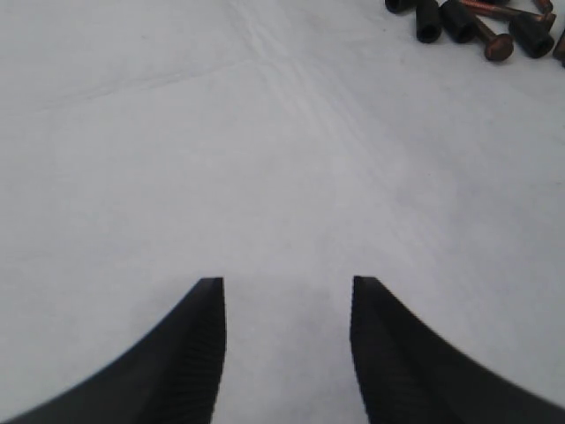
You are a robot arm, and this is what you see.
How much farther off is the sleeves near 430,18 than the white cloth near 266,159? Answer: 7.3 cm
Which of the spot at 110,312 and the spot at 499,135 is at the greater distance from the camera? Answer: the spot at 499,135
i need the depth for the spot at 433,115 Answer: 28.9 cm
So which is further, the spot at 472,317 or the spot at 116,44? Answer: the spot at 116,44
